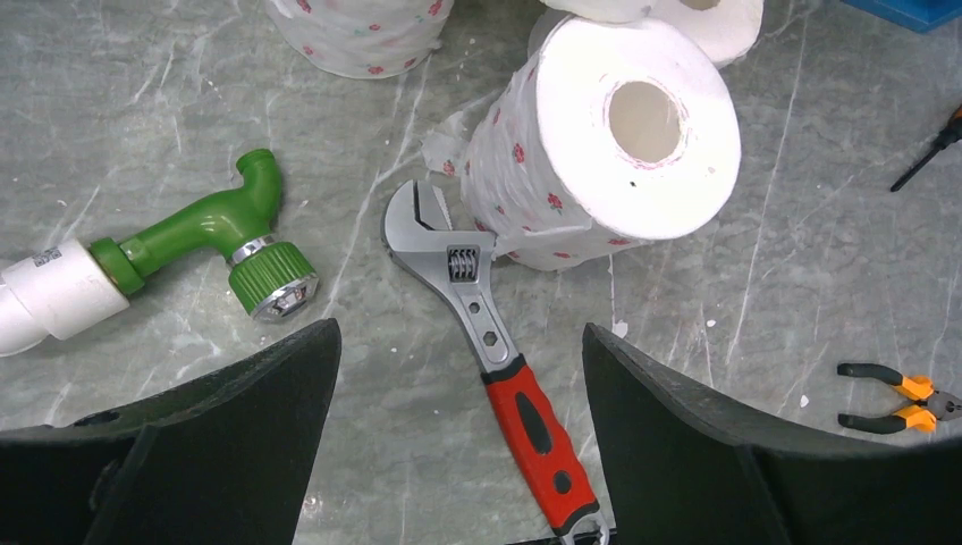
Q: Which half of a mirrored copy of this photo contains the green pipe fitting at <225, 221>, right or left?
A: Right.
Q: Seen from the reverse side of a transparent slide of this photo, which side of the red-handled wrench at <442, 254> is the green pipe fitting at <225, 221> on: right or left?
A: Right.
